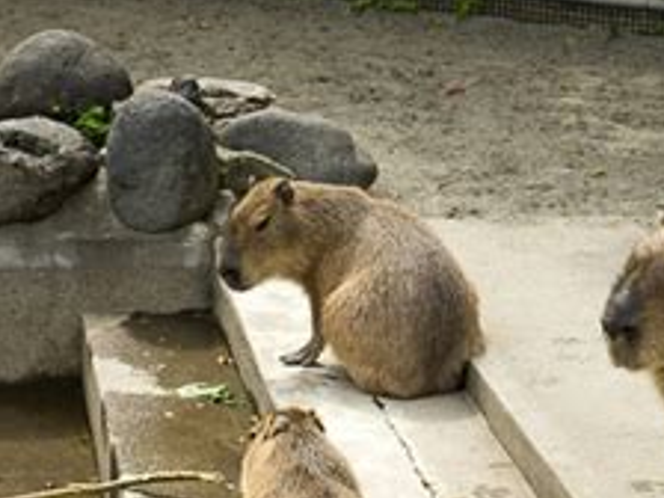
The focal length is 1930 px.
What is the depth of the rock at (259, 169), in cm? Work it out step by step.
Opposite edges: (219, 164), (294, 177)
Physical span ≈ 28.1 cm
Span in the image = √((294 - 219)² + (177 - 164)²) = 76 px
Distance = focal length · physical span / span in the image = 1930 · 28.1 / 76 = 713.6 cm
